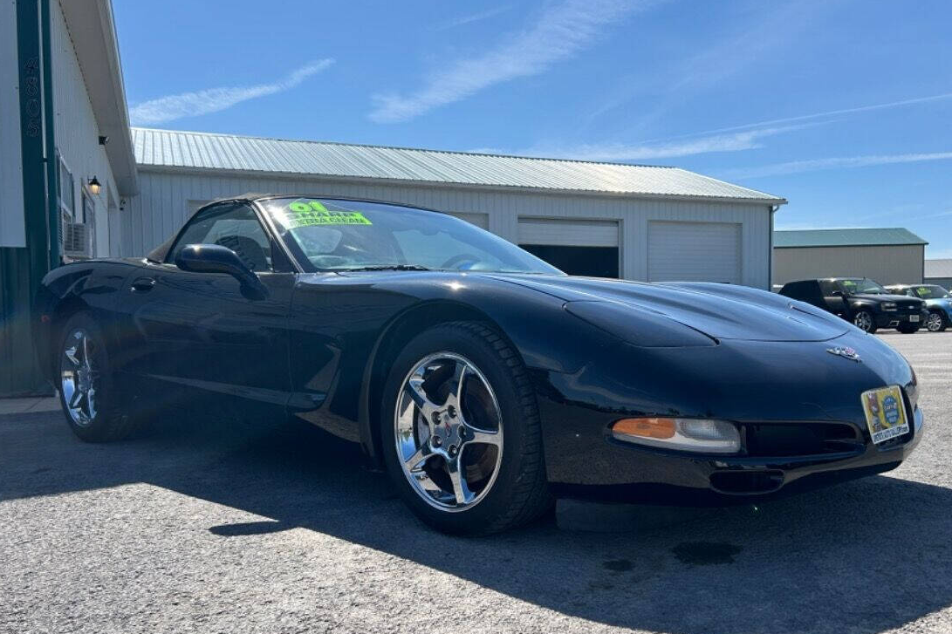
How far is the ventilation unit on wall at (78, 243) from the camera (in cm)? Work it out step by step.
Endpoints: (77, 222), (77, 259)
True size ≈ 32.8 cm
Apparent size = 259 - 222 = 37 px
Focal length ≈ 840 px
Distance from the camera = focal length * true size / apparent size = 840 * 32.8 / 37 = 744.6 cm
